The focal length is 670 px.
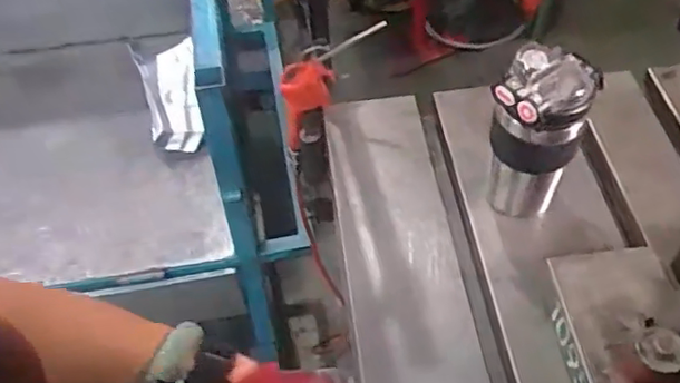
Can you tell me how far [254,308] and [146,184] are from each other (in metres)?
0.303

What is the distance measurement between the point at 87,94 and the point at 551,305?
1.070m

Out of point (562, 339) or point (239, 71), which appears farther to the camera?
point (239, 71)

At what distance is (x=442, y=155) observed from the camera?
31.03 inches

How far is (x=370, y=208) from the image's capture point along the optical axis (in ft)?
2.536

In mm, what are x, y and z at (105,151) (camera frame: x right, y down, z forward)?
(-424, -71, 1214)

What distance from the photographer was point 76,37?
1332 millimetres

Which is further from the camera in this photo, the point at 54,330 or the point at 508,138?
the point at 508,138

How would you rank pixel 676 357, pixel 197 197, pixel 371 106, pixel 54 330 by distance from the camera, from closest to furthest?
1. pixel 54 330
2. pixel 676 357
3. pixel 371 106
4. pixel 197 197

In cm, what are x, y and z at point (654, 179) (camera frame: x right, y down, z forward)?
(34.0, -1.3, 72.5)

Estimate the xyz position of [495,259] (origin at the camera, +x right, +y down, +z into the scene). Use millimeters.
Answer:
(162, 72, 702)

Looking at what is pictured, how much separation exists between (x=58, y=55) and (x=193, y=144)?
0.373 m

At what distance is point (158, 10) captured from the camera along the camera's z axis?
4.307ft

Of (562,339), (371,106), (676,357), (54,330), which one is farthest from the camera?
(371,106)

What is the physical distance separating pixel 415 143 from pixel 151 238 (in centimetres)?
54.8

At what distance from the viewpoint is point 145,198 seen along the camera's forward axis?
1181 millimetres

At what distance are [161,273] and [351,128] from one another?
1.541 ft

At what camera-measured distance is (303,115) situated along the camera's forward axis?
0.854 metres

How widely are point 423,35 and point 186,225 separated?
1494 millimetres

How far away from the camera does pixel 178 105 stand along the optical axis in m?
1.186

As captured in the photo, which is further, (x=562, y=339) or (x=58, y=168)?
(x=58, y=168)

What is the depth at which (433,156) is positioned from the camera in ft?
2.590

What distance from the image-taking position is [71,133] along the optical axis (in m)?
1.226
